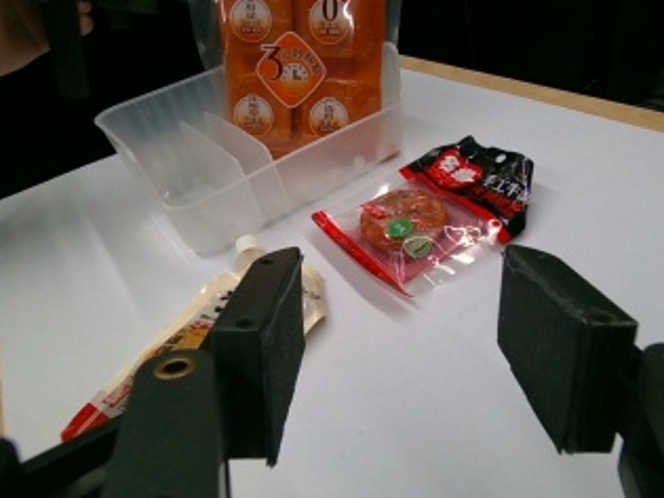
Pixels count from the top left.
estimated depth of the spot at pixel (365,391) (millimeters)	238
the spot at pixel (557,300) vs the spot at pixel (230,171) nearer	spot at pixel (557,300)
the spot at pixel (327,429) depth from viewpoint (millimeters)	227
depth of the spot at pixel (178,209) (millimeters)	325
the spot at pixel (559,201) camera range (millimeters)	323
